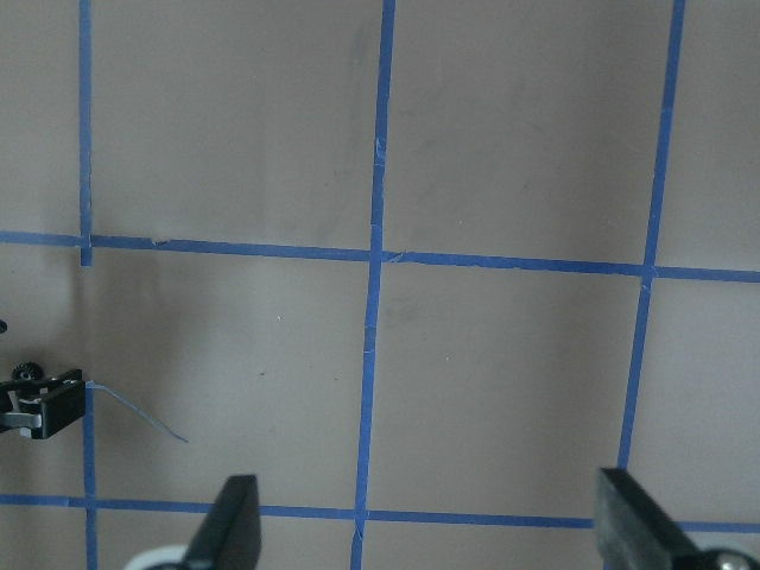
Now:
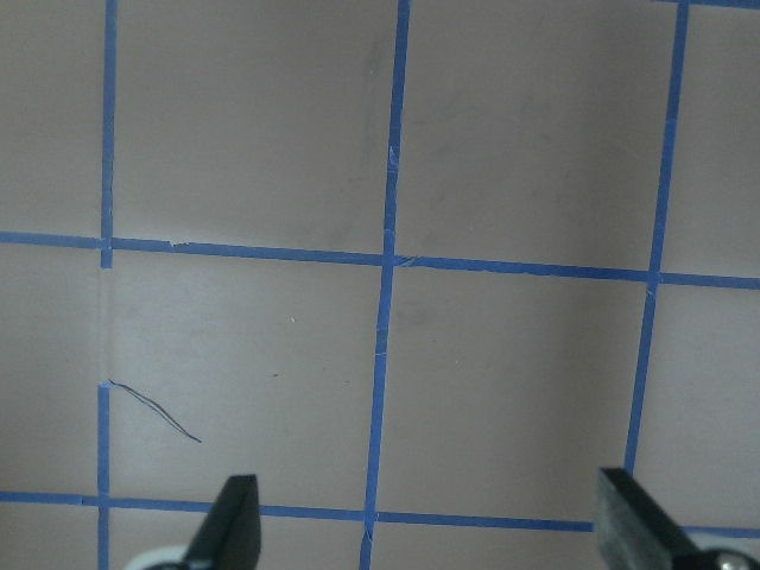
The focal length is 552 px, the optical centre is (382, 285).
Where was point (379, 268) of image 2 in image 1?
[367, 265]
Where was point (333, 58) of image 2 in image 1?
[316, 47]
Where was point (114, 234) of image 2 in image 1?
[94, 231]
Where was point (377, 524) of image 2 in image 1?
[367, 522]
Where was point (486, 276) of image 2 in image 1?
[476, 271]
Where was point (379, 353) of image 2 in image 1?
[367, 351]
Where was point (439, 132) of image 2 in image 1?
[427, 123]
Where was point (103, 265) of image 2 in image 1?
[84, 263]
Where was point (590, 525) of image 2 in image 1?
[583, 522]
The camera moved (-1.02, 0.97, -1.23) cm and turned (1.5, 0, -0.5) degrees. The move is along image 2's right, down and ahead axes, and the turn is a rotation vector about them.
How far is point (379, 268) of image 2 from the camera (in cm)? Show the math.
Same point in image 1: (367, 265)
Lens distortion: small
With the camera's turn undone = (367, 265) rotated by (-1.5, 0, 0.5) degrees = (367, 279)
Shift in x = 367 - 379 = -12 px
Pixels from centre = 367 - 382 = -15 px
Depth = (focal length * move right - pixels from centre * move ahead) / shift = (552 * (-1.02) - (-15) * (-1.23)) / (-12) = (-563.04 - 18.45) / (-12) = -581.49 / (-12) = 48.5 cm
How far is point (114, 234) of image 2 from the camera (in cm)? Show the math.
Same point in image 1: (94, 231)
Lens distortion: small
With the camera's turn undone = (94, 231) rotated by (-1.5, 0, 0.5) degrees = (95, 243)
Shift in x = 95 - 114 = -19 px
Pixels from centre = 95 - 382 = -287 px
Depth = (focal length * move right - pixels from centre * move ahead) / shift = (552 * (-1.02) - (-287) * (-1.23)) / (-19) = (-563.04 - 353.01) / (-19) = -916.05 / (-19) = 48.2 cm
